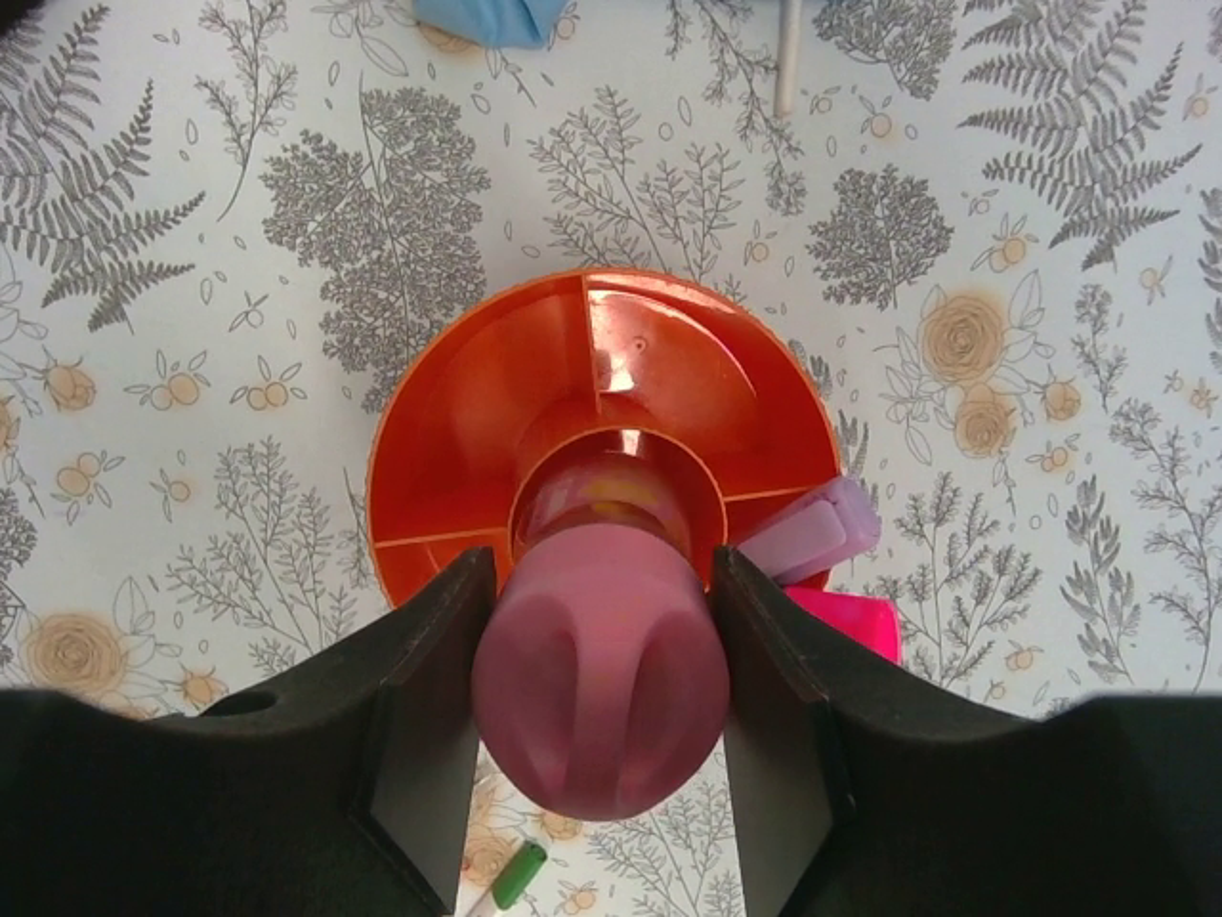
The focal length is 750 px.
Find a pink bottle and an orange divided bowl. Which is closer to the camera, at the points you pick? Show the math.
Pink bottle: pixel (600, 679), depth ≈ 10.5 cm
Orange divided bowl: pixel (566, 358), depth ≈ 24.8 cm
Comparison: 10.5 < 24.8
Answer: pink bottle
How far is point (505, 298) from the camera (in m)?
0.22
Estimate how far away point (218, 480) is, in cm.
31.2
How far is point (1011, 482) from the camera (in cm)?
34.6
